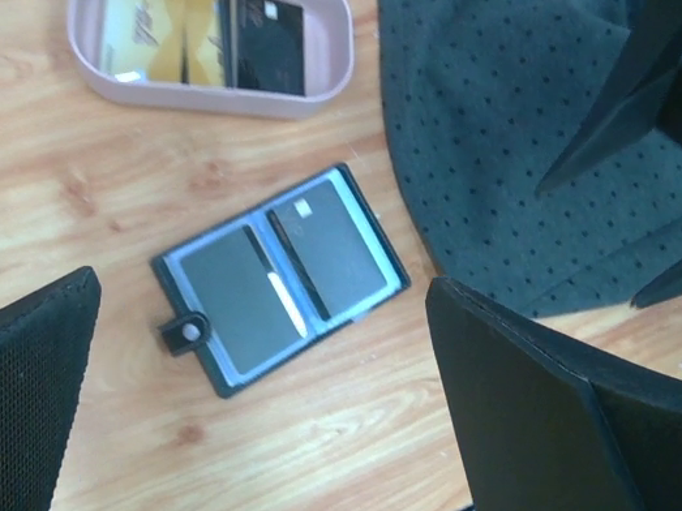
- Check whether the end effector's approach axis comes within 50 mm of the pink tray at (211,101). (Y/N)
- N
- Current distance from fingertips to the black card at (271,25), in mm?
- That's about 307 mm.
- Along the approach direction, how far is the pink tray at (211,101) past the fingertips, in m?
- About 0.217 m along the axis.
